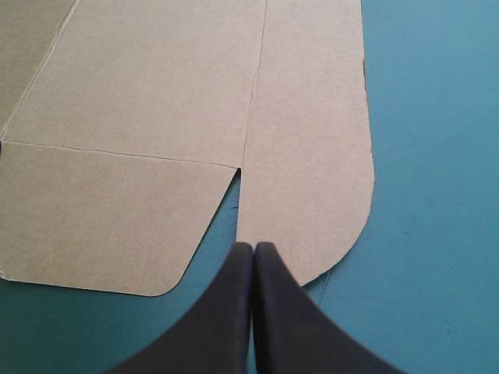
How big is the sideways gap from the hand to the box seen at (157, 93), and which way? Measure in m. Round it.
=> Approximately 0.08 meters to the left.
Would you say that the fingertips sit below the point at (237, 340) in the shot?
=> No.
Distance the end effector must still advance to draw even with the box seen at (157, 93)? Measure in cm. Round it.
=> Approx. 21 centimeters.
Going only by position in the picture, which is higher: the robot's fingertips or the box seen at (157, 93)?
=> In the picture, the box seen at (157, 93) appears higher than the robot's fingertips.
